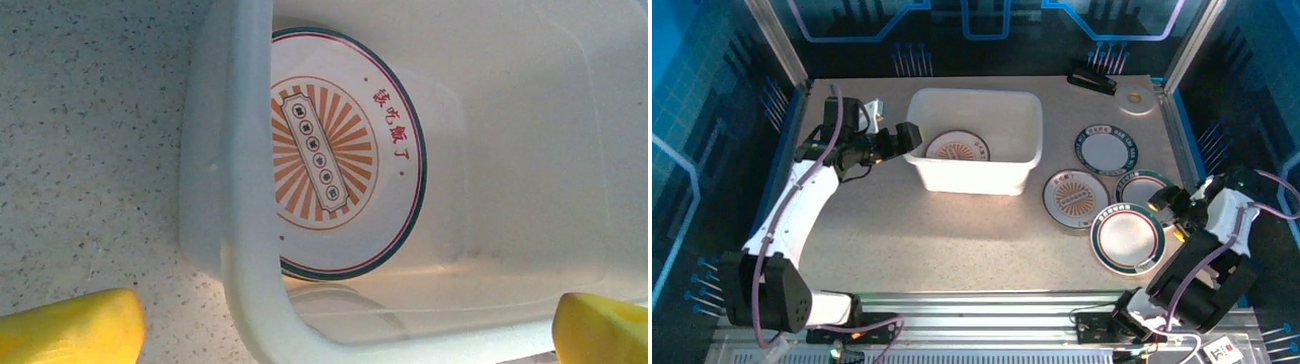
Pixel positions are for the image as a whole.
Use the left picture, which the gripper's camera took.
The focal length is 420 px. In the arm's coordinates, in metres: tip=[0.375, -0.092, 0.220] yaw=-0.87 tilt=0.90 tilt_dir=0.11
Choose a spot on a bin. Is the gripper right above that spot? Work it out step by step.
Bin: pixel (325, 154)
Where the gripper would land: (284, 304)
Offset right in the image ≈ 0.099 m
Offset up in the image ≈ 0.088 m
Image right, in the arm's axes = (cos(yaw), sin(yaw)) = (cos(-0.87), sin(-0.87)) = (0.645, -0.764)
Image up, in the arm's axes = (-sin(yaw), cos(yaw)) = (0.764, 0.645)
Move = offset right × image right + offset up × image up = 0.099 × (0.645, -0.764) + 0.088 × (0.764, 0.645) = (0.131, -0.019) m
New position = tip + move = (0.375, -0.092) + (0.131, -0.019) = (0.506, -0.111) m
Distance to move = √(0.131² + (-0.019)²) = 0.132 m
Lined up (within 0.02 m)? 0.132 ≥ 0.02, so no
